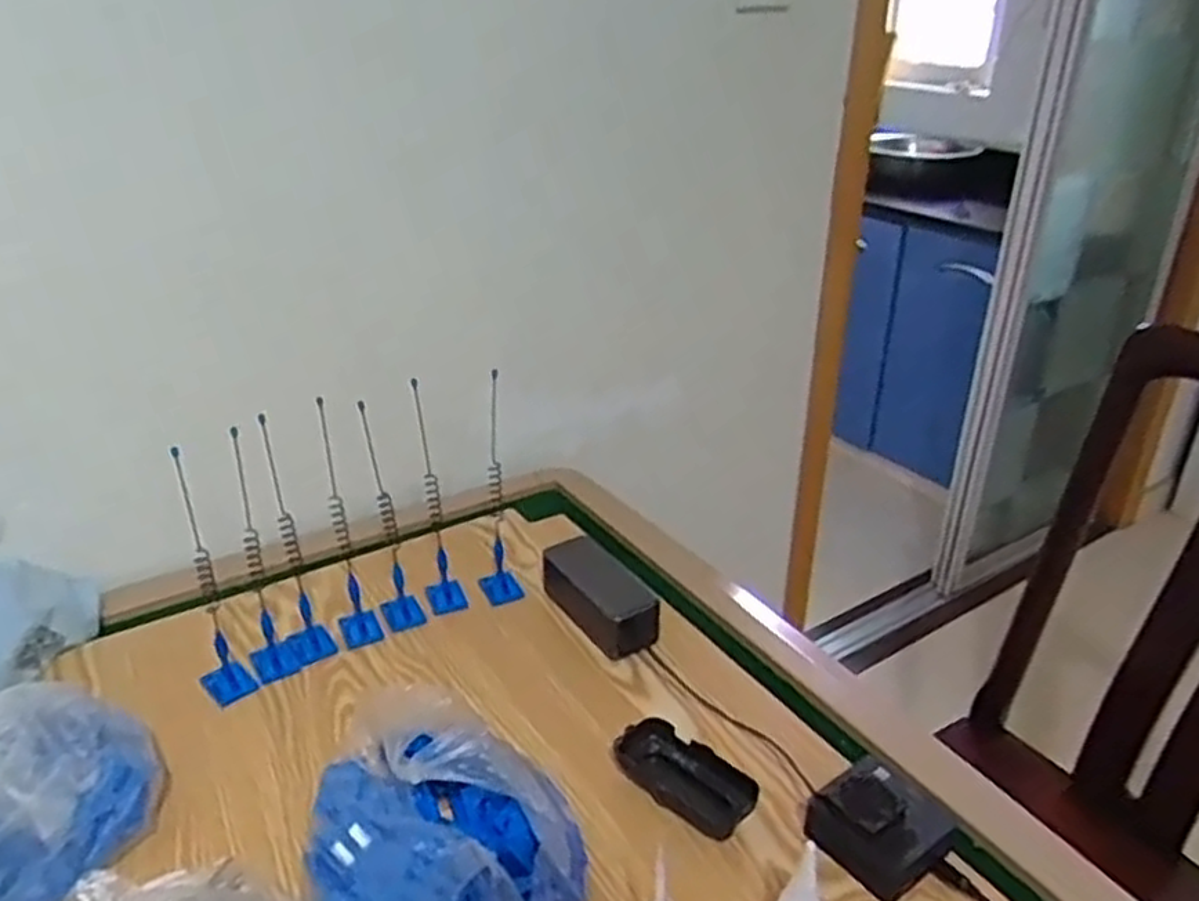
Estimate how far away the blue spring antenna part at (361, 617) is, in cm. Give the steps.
Edges: (315, 398), (377, 642)
True size ≈ 21.9 cm
Size in the image = √((377 - 315)² + (642 - 398)²) = 252 px
Focal length ≈ 910 px
Distance from the camera = focal length · true size / size in the image = 910 · 21.9 / 252 = 79.1 cm
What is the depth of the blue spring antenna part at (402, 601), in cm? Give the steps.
Edges: (356, 402), (420, 626)
True size ≈ 20.8 cm
Size in the image = √((420 - 356)² + (626 - 402)²) = 233 px
Distance from the camera = focal length · true size / size in the image = 910 · 20.8 / 233 = 81.2 cm
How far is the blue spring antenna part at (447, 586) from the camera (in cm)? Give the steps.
Edges: (410, 383), (461, 611)
True size ≈ 21.5 cm
Size in the image = √((461 - 410)² + (611 - 383)²) = 234 px
Distance from the camera = focal length · true size / size in the image = 910 · 21.5 / 234 = 83.6 cm
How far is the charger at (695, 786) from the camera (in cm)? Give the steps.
Edges: (621, 733), (746, 817)
True size ≈ 11.3 cm
Size in the image = √((746 - 621)² + (817 - 733)²) = 151 px
Distance from the camera = focal length · true size / size in the image = 910 · 11.3 / 151 = 68.1 cm
